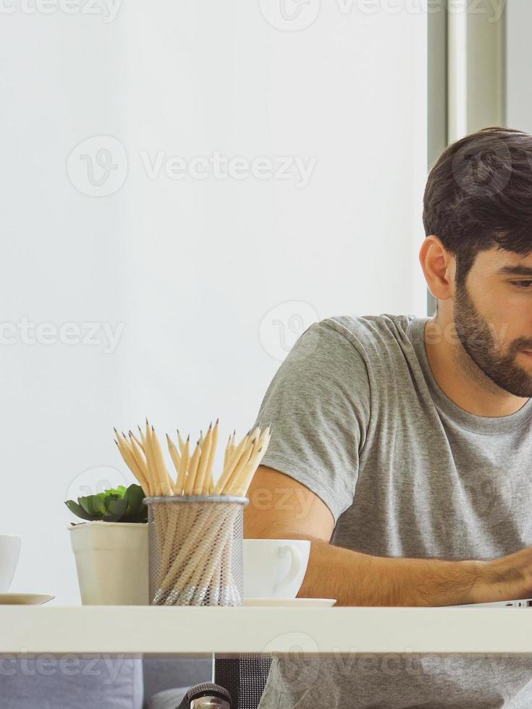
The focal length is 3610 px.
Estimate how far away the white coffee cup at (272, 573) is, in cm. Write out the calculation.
Edge pixels: (242, 569), (306, 569)
True size ~ 6.0 cm
Size in the image = 306 - 242 = 64 px
Distance = focal length * true size / size in the image = 3610 * 6.0 / 64 = 338.4 cm
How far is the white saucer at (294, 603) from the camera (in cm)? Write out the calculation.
Edge pixels: (242, 603), (335, 603)
True size ~ 8.6 cm
Size in the image = 335 - 242 = 93 px
Distance = focal length * true size / size in the image = 3610 * 8.6 / 93 = 333.8 cm
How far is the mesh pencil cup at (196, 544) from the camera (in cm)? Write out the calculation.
Edge pixels: (196, 496), (196, 606)
True size ~ 10.0 cm
Size in the image = 606 - 496 = 110 px
Distance = focal length * true size / size in the image = 3610 * 10.0 / 110 = 328.2 cm
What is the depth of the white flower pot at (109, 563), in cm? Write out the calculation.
Edge pixels: (109, 522), (109, 605)
True size ~ 7.6 cm
Size in the image = 605 - 522 = 83 px
Distance = focal length * true size / size in the image = 3610 * 7.6 / 83 = 330.6 cm
